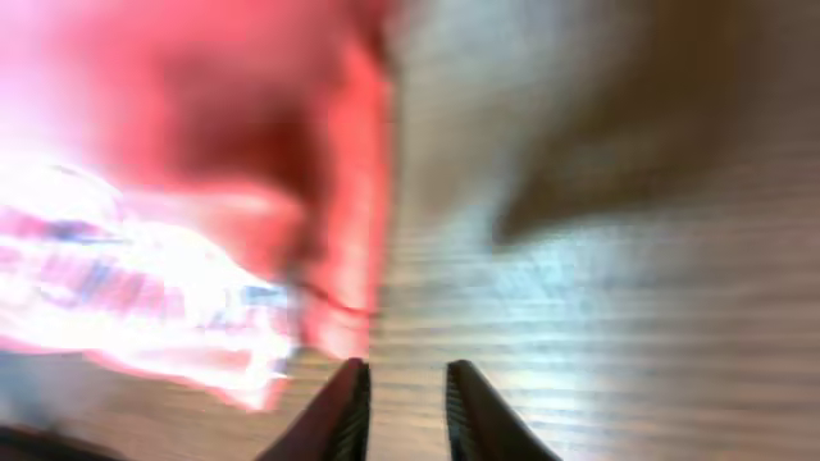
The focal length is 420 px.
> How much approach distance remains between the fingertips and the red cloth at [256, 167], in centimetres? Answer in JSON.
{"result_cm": 3.3}
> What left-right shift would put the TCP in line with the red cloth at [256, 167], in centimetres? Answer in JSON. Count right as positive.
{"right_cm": -3.9}
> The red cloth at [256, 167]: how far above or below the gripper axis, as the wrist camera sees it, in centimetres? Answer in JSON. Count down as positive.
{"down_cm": -4.1}
